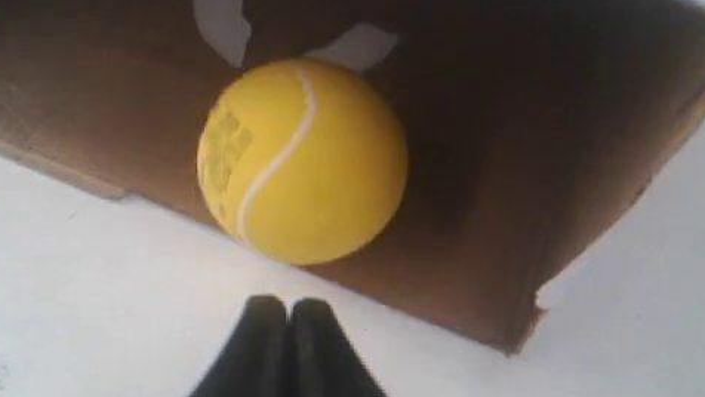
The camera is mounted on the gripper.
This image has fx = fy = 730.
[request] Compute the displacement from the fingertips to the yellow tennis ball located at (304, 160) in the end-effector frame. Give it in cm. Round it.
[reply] Move 0 cm right, 1 cm up and 5 cm forward.
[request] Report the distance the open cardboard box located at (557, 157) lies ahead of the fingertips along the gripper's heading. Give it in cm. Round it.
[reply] 11 cm or so.
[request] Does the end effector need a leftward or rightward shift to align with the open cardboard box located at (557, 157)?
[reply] From what I can see, right.
